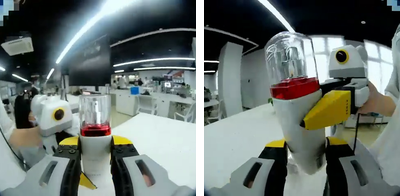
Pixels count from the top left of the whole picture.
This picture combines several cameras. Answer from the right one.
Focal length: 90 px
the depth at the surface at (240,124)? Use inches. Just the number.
27.9
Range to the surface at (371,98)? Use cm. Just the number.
13.9
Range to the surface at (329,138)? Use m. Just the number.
0.095
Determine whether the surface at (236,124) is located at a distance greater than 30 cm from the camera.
yes
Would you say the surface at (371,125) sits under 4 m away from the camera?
yes
